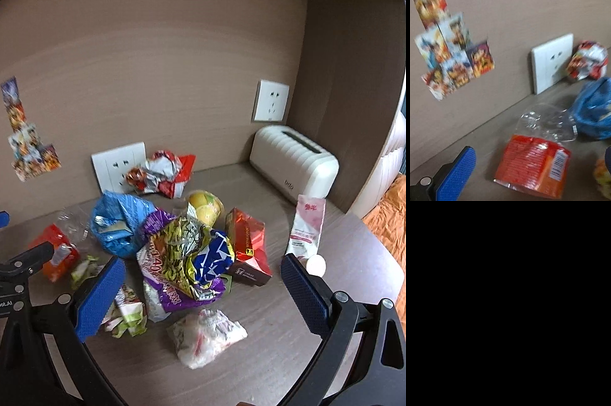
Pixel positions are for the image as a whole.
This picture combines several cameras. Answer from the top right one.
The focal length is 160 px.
the orange packet located at <534, 166> or point <506, 22> farther away: point <506, 22>
depth at point <508, 63> (centimetres): 21.0
true distance the orange packet located at <534, 166> to point <460, 119> (centimetres): 12.4
point <460, 119> depth (centimetres): 21.7
point <527, 10> camera range (centimetres): 17.5
depth to point <514, 88> (centimetres): 24.3
